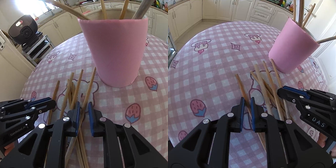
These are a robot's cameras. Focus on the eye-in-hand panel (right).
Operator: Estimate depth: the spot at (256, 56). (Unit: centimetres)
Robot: 17.5 centimetres.
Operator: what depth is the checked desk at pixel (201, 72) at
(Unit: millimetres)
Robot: Looks like 123 millimetres.
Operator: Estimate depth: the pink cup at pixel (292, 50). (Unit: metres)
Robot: The camera is 0.124 metres from the pink cup at pixel (292, 50).
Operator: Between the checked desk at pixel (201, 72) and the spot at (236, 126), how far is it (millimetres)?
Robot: Around 113 millimetres.
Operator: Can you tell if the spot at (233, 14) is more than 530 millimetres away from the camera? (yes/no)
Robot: yes
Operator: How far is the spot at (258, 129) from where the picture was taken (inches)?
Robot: About 2.7 inches from the camera.
